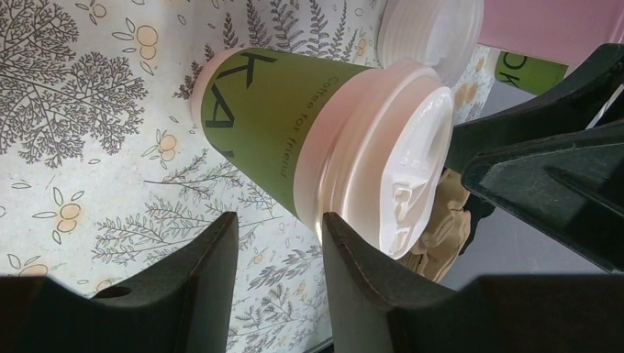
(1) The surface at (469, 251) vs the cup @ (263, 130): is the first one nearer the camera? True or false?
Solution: false
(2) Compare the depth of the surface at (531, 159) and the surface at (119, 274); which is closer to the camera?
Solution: the surface at (531, 159)
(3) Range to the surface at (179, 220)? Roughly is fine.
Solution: around 10in
